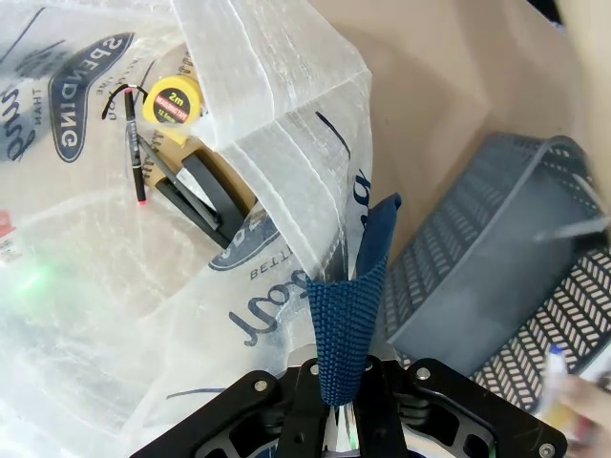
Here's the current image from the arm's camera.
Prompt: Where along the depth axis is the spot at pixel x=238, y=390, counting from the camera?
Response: 0.091 m

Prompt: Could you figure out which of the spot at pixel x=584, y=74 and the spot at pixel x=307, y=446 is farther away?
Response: The spot at pixel x=584, y=74

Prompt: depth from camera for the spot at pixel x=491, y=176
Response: 0.271 m

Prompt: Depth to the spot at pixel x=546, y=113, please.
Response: 0.305 m

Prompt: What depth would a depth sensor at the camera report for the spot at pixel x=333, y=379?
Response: 0.084 m

